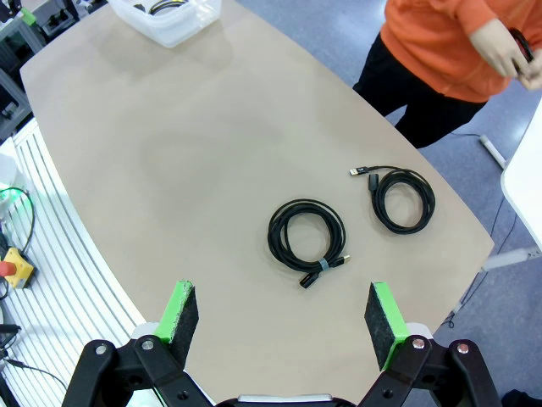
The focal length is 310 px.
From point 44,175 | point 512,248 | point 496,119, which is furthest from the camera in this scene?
point 496,119

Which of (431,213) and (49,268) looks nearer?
(431,213)

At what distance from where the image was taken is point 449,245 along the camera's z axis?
521 mm

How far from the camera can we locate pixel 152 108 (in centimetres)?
58.0

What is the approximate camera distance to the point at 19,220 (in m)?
0.647

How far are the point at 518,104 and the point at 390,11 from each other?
2101mm

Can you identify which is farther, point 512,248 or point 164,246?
point 512,248

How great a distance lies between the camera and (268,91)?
59.9cm

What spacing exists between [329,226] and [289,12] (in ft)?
6.638

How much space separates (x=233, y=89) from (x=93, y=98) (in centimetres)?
32.9

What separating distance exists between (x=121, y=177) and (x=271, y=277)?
337 millimetres

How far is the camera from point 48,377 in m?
0.539

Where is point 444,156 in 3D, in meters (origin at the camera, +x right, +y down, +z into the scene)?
(1.022, -0.322, 1.589)

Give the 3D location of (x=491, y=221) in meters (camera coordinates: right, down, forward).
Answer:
(1.313, 0.064, 1.489)

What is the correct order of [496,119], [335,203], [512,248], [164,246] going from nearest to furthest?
[164,246] < [335,203] < [512,248] < [496,119]

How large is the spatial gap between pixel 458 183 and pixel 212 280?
1.615 m

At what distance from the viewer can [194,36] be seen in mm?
643

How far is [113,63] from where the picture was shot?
61.7 centimetres

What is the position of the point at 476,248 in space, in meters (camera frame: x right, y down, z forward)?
(0.418, 0.075, 0.522)

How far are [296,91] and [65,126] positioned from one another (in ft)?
1.718

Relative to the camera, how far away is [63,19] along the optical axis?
1.776m

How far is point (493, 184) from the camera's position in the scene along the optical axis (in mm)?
1554

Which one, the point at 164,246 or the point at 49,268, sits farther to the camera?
the point at 49,268
